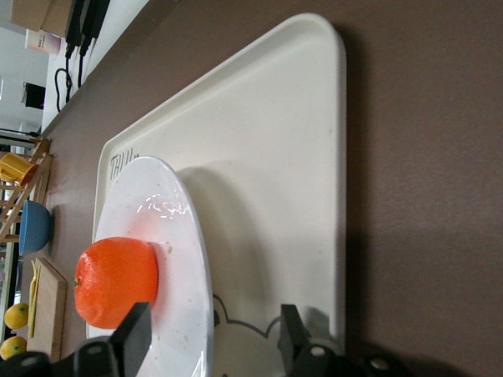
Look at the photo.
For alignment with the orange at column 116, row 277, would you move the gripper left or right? Left.
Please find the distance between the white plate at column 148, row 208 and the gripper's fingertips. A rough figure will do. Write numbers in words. Thirteen centimetres.
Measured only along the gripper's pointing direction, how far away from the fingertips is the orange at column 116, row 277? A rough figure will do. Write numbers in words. Seven centimetres.
